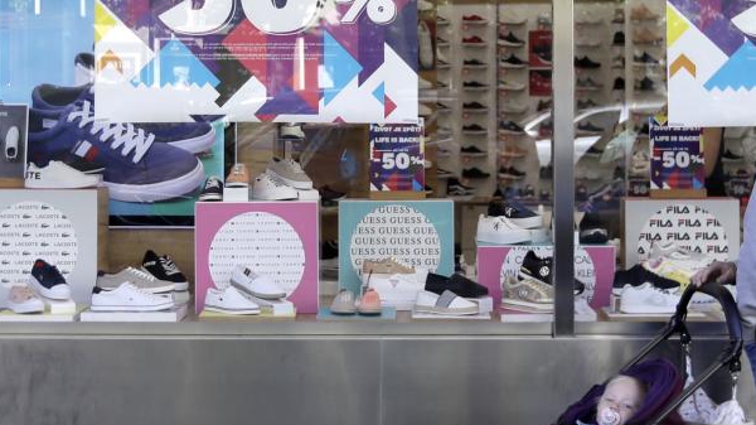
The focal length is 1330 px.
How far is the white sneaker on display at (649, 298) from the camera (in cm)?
569.1
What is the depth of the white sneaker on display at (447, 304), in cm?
565.6
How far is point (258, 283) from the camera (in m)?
5.738
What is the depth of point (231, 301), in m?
5.664
